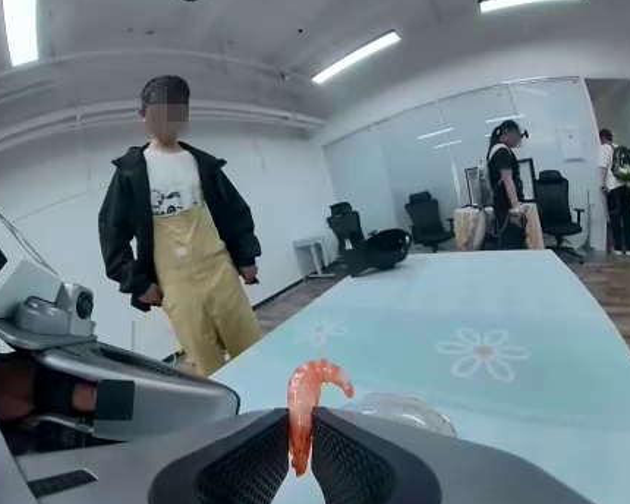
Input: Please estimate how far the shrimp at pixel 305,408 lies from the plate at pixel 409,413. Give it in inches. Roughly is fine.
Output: My estimate is 8in.
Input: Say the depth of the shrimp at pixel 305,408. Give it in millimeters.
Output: Looks like 94mm.
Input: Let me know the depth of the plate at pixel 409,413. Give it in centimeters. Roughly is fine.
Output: It's about 22cm away.
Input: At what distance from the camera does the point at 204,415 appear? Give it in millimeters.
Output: Somewhere near 88mm.
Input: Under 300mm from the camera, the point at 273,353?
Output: No.
